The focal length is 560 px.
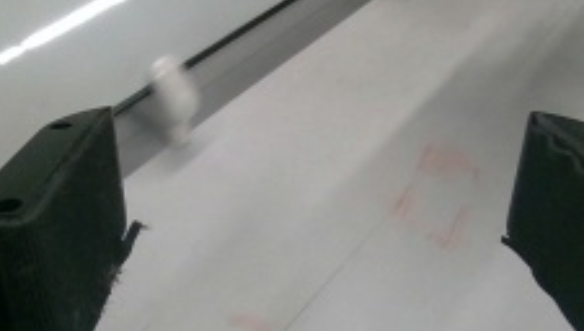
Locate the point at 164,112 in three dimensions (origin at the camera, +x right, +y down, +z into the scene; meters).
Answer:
(-0.045, -0.018, 0.199)

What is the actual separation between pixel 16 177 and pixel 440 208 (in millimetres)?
175

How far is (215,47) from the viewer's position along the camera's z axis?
0.213m

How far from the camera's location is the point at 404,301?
0.640ft

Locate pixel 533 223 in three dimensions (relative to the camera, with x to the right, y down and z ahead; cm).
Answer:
(4.3, 1.1, 10.1)

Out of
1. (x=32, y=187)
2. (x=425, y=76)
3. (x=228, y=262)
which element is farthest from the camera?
(x=425, y=76)

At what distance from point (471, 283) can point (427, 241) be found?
0.022 meters

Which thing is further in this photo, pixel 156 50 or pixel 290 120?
pixel 290 120

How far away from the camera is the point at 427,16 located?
30.2cm

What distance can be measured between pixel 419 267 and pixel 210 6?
0.405 feet

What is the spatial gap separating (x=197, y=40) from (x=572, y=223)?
0.499ft

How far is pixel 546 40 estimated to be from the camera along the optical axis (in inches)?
12.26

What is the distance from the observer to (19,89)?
0.165 m

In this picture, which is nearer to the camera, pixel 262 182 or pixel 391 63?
pixel 262 182

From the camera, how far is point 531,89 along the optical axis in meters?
0.283

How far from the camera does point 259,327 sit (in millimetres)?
179

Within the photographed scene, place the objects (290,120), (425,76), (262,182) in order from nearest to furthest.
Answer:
(262,182) → (290,120) → (425,76)

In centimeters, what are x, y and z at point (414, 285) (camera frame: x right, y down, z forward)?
(4.4, 4.3, 20.0)

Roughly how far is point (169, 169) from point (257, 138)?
1.52 inches

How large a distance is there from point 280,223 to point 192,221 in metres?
0.032

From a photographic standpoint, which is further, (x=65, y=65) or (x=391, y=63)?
(x=391, y=63)

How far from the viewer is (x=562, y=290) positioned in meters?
0.094

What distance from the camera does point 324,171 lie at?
22.4 cm
